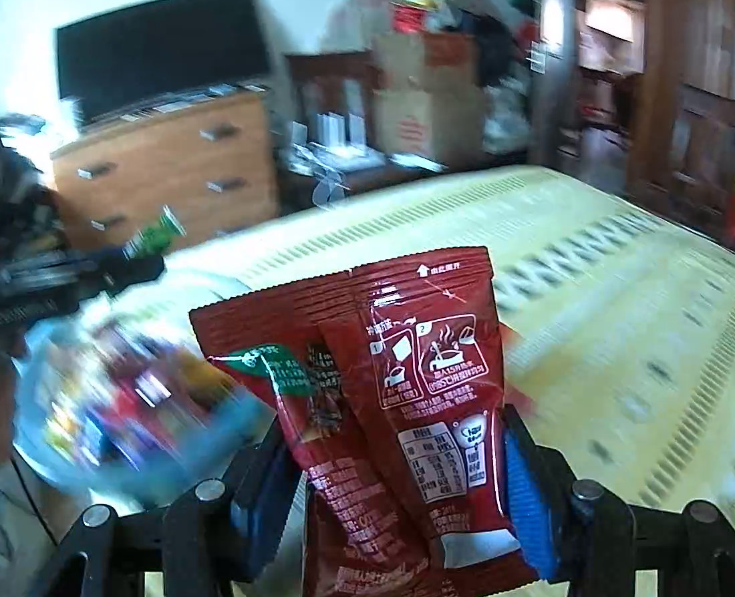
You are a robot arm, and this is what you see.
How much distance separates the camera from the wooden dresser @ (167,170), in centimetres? Roughly 118.5 centimetres.
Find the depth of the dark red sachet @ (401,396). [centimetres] Roughly 10.9 centimetres.
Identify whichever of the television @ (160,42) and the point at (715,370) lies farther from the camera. The television @ (160,42).
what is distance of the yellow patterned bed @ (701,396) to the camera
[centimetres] Roughly 45.6 centimetres.
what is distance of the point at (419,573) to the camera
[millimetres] Roughly 90 millimetres.
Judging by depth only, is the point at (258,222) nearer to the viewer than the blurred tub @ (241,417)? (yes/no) No.
